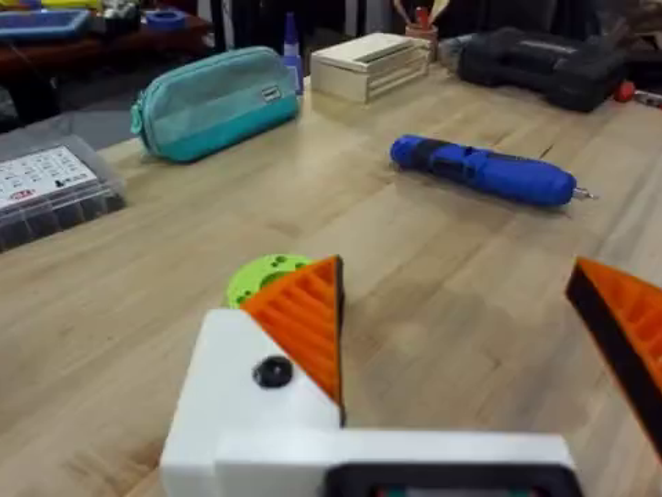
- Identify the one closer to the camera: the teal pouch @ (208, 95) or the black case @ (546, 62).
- The teal pouch sits closer.
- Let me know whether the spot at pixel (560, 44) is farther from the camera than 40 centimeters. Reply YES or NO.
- YES
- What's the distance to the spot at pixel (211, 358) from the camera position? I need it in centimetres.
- Somewhere near 13.5 centimeters.
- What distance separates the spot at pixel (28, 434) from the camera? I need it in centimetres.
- About 31.9 centimeters from the camera.
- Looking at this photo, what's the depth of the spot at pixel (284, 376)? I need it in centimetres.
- Estimated at 12.8 centimeters.
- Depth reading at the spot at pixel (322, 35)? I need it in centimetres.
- About 303.3 centimeters.
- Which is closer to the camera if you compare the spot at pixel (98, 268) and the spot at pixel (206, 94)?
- the spot at pixel (98, 268)
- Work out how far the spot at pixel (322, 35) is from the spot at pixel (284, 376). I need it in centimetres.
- ~318.8 centimeters
